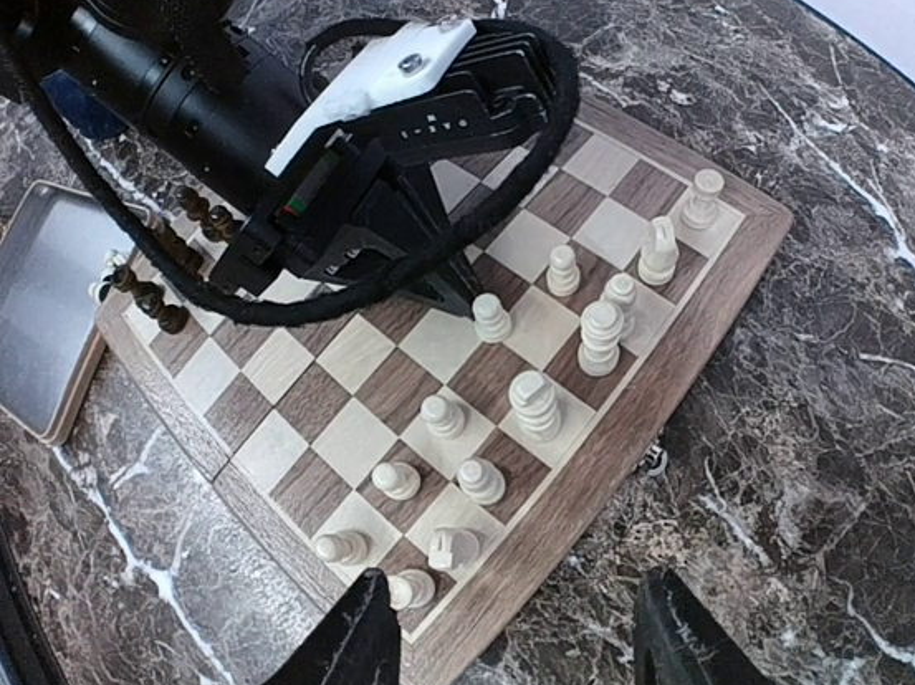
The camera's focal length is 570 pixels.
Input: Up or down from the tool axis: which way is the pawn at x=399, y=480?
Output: Down.
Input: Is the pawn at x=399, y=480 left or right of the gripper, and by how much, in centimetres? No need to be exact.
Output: Left 5 centimetres.
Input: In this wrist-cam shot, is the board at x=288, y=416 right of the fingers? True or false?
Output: False.
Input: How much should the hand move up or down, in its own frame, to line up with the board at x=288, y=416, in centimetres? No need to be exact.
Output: Down 6 centimetres.
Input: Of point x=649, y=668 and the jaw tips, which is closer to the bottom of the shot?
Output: Point x=649, y=668.
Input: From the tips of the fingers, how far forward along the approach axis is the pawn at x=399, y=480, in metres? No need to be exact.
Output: 0.10 metres.
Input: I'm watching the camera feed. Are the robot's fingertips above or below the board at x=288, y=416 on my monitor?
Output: Below.
